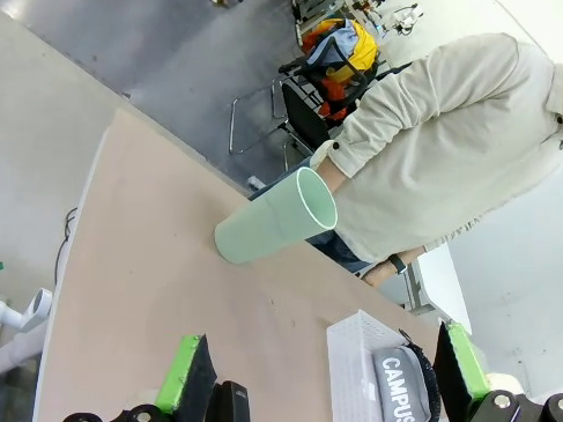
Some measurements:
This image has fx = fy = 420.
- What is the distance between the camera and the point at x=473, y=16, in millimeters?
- around 4274 mm
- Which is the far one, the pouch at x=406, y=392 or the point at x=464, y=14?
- the point at x=464, y=14
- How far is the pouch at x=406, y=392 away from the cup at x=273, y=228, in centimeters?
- around 49.5 cm
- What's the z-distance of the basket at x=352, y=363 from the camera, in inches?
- around 25.5 in
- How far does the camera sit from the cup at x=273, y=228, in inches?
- around 20.9 in
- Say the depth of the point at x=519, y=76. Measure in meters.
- around 0.700 m
